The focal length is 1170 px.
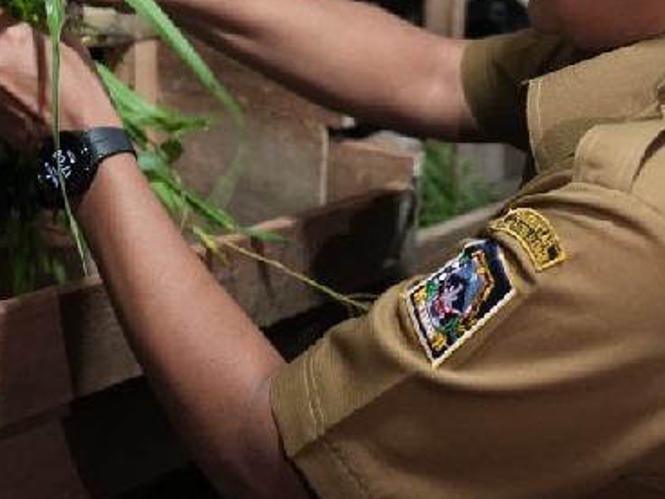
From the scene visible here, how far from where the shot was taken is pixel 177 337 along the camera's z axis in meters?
1.29

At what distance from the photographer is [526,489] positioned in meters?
1.18

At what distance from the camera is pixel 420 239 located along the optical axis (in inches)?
90.1

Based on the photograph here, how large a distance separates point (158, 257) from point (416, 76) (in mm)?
824

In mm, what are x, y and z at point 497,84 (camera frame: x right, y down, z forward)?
(278, -278, 1936)

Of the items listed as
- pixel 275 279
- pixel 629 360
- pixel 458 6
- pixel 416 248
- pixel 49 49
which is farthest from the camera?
pixel 458 6

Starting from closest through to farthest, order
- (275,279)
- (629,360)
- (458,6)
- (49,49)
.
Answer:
(629,360)
(49,49)
(275,279)
(458,6)

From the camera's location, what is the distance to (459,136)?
2.03 m

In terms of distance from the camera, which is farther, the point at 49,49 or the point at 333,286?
the point at 333,286

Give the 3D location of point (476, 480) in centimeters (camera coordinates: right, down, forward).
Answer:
(14, 23, 119)

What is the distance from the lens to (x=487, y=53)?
1955mm

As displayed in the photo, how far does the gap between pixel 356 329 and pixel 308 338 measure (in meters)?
0.83

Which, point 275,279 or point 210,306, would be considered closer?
point 210,306

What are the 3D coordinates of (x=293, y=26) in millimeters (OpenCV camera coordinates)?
(-64, -373, 1931)

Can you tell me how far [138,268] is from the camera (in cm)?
131

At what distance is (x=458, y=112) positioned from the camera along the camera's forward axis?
2.00 metres

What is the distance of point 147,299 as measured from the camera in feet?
4.26

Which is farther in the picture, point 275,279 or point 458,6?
point 458,6

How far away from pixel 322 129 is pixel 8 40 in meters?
0.92

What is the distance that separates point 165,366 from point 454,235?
118 centimetres

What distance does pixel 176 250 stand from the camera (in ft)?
4.34

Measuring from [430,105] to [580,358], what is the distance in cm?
94

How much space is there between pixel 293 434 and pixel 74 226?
0.37 m
